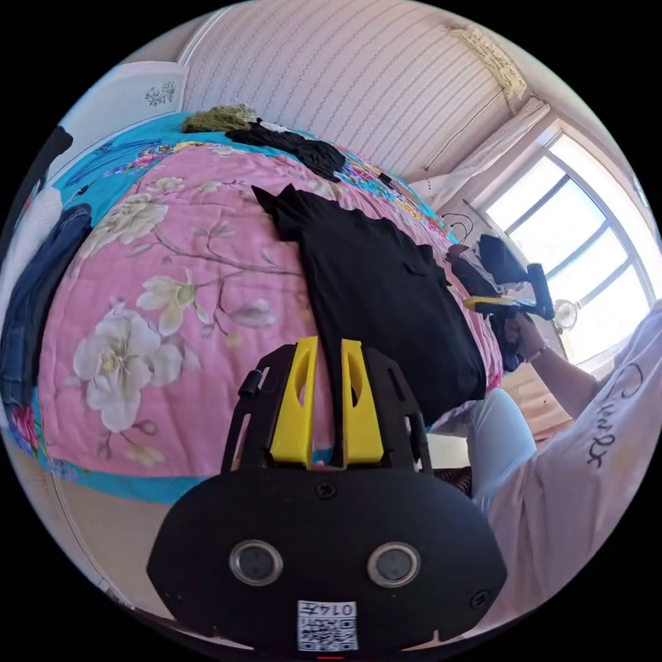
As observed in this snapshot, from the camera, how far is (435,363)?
0.334 metres

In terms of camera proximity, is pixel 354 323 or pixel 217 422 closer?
pixel 217 422

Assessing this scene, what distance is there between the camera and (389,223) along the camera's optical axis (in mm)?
519

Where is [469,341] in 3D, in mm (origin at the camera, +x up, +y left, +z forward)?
(-9, -361, 443)

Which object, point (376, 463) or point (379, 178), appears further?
point (379, 178)

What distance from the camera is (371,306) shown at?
305 mm

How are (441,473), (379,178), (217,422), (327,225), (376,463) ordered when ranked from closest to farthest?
(376,463)
(217,422)
(327,225)
(441,473)
(379,178)

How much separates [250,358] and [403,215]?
0.807 metres

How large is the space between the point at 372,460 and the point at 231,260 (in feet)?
0.809

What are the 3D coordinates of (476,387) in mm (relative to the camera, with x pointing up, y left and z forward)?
(-128, -367, 411)

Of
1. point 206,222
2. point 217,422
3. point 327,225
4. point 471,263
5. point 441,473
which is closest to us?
point 217,422

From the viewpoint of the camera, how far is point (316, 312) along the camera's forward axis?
0.246 m

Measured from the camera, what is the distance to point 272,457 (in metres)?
0.061

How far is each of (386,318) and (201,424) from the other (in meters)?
0.288

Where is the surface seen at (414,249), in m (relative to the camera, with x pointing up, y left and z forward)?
(0.270, -0.245, 0.526)

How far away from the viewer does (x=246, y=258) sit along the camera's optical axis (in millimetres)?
222

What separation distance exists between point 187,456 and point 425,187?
2.343m

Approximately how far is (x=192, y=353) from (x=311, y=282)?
0.569 ft

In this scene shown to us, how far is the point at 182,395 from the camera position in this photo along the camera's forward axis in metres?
0.134

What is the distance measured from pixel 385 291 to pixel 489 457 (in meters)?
0.478

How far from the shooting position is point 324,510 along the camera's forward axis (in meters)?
0.040

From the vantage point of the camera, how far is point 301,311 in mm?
238

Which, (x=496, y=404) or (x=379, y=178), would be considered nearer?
(x=496, y=404)
